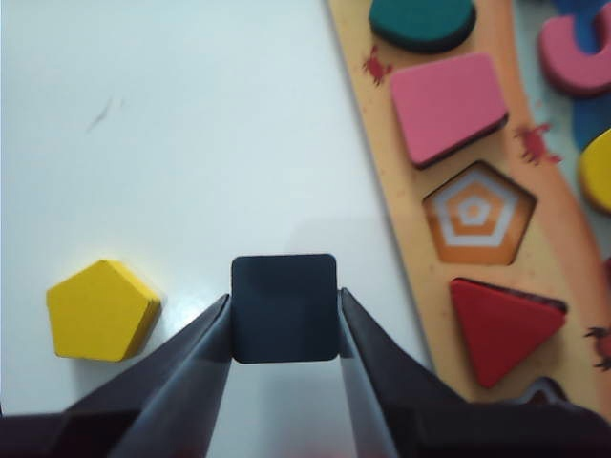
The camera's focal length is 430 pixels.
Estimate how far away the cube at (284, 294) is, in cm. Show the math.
Actual size ≈ 3.1 cm
Endpoints: (283, 256), (286, 362)
Apparent size = √((286 - 283)² + (362 - 256)²) = 106 px
Distance from the camera = focal length · actual size / apparent size = 430 · 3.1 / 106 = 12.6 cm
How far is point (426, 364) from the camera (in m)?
0.156
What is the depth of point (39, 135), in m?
0.167
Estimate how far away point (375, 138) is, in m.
0.158
